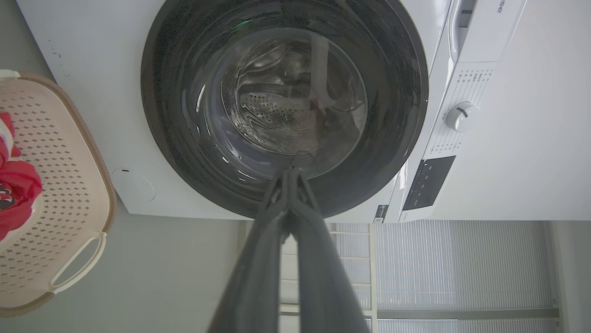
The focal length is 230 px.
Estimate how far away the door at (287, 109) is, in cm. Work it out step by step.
True size ≈ 50.6 cm
Edge pixels: (144, 109), (425, 109)
Size in pixels = 425 - 144 = 281 px
Depth = focal length * true size / size in pixels = 230 * 50.6 / 281 = 41.4 cm
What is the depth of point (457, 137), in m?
0.47
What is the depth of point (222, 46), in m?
0.39
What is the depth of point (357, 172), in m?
0.48
